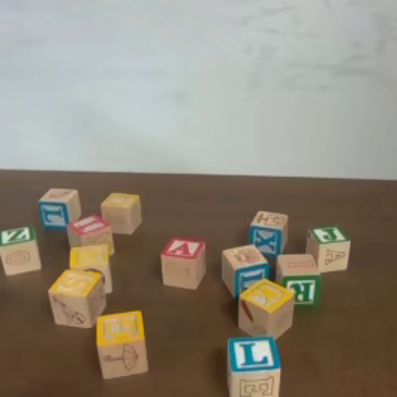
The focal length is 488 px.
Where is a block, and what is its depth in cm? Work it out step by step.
Location: (186, 259)
Opposite edges: (182, 238), (182, 288)
Size in the image = 288 - 238 = 50 px
Actual size ≈ 4.3 cm
Depth = focal length * actual size / size in the image = 488 * 4.3 / 50 = 42.0 cm
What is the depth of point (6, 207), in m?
0.556
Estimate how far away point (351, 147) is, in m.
0.629
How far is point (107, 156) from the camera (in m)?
0.642
